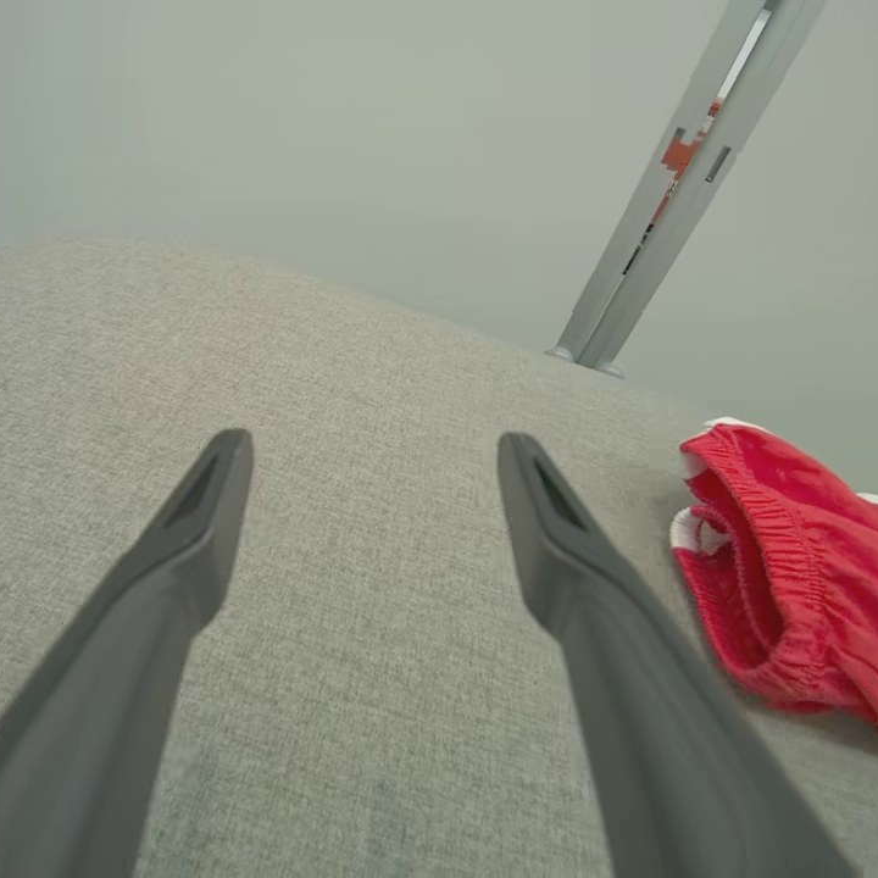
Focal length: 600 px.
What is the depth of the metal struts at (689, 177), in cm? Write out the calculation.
Physical span ≈ 7.4 cm
Edges: (654, 158), (716, 193)
Apparent span = √((716 − 654)² + (193 − 158)²) = 71 px
Depth = focal length × physical span ÷ apparent span = 600 × 7.4 ÷ 71 = 62.5 cm
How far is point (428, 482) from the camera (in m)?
0.256
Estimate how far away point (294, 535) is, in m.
0.217
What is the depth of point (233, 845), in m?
0.142
